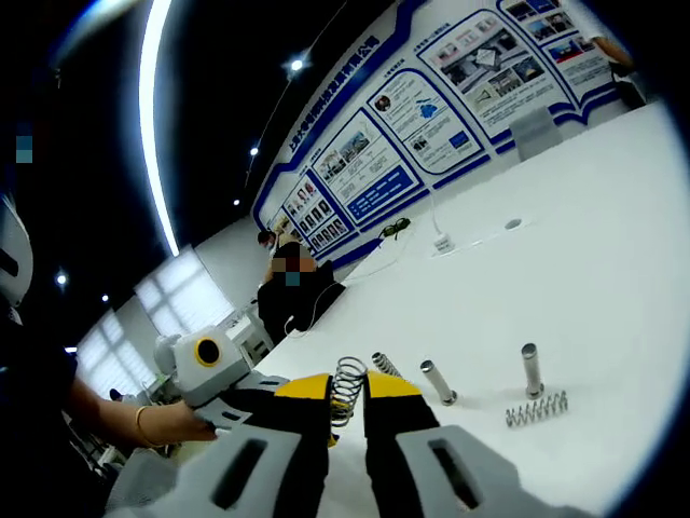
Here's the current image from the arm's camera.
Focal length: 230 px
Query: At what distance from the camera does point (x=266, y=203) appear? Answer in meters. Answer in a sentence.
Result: It's about 4.102 m away.
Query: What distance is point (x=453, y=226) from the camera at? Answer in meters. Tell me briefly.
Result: 0.620 m, roughly.
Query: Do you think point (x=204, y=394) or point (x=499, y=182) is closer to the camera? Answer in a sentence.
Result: Point (x=204, y=394) is closest.
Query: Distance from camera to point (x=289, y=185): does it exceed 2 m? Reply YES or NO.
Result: YES
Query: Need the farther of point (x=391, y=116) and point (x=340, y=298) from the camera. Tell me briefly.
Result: Point (x=391, y=116), I'd say.
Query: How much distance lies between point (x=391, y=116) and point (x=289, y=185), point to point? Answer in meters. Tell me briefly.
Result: Looks like 2.067 m.
